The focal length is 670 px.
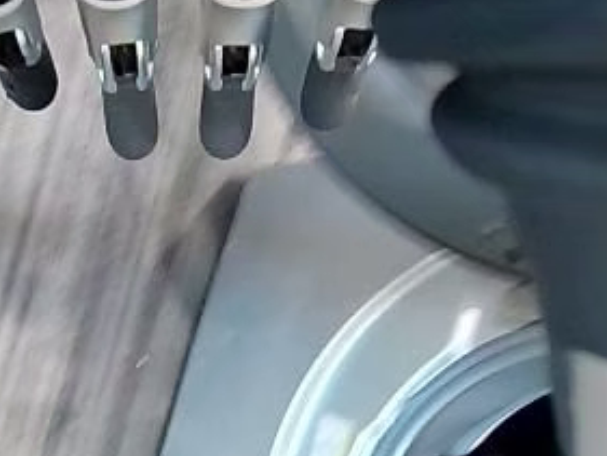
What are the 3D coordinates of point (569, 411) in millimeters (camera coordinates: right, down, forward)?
(35, 25, 95)

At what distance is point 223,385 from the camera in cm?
62.2

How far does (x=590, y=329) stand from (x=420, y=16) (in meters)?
0.041

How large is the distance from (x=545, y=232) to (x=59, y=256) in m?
0.577

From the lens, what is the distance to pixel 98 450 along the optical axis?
636 mm

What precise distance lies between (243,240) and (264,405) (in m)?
0.186

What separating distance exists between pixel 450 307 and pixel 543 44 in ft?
1.462

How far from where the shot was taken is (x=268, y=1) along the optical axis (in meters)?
0.133

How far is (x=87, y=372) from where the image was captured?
2.042 ft

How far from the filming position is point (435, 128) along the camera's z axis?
0.288ft

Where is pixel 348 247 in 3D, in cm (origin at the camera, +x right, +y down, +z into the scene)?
(3.6, 1.8, 58.0)

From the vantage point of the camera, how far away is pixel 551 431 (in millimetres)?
480

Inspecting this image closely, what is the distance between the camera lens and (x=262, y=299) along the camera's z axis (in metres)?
0.633

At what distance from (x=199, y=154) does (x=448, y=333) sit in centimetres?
31.8

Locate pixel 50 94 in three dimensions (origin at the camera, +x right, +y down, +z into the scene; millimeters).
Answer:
(-63, -34, 164)

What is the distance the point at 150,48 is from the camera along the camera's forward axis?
0.156 m

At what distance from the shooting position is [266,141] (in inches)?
29.08

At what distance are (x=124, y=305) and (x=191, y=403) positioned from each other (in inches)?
4.64
